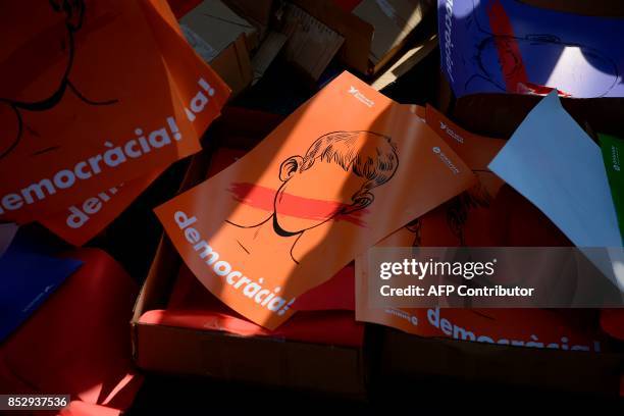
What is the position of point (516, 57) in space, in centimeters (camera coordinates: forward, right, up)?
(130, 44, 33)

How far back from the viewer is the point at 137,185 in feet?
3.45

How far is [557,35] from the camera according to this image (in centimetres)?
132

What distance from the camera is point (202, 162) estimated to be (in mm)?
1175

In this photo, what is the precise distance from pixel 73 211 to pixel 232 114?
346mm

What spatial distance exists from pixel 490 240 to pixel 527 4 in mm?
630

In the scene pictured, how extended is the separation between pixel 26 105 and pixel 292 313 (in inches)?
21.8

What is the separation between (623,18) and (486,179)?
0.54 metres

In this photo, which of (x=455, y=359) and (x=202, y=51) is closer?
(x=455, y=359)

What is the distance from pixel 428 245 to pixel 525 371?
24cm

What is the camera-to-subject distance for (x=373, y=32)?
4.40 feet

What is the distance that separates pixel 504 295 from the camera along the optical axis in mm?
939

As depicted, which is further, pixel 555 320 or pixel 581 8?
pixel 581 8

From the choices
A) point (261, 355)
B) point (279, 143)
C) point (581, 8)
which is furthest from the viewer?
point (581, 8)

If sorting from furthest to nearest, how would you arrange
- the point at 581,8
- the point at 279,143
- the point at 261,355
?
the point at 581,8
the point at 279,143
the point at 261,355

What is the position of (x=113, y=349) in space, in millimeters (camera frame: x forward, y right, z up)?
(975, -322, -229)

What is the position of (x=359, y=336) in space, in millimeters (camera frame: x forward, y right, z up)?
(871, 69, -187)

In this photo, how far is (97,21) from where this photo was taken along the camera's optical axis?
989 millimetres

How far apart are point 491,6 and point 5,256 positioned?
1.08m

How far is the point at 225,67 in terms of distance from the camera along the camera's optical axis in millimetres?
1278

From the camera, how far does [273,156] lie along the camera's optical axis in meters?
1.08

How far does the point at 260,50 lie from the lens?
144cm

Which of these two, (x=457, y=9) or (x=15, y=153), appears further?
(x=457, y=9)
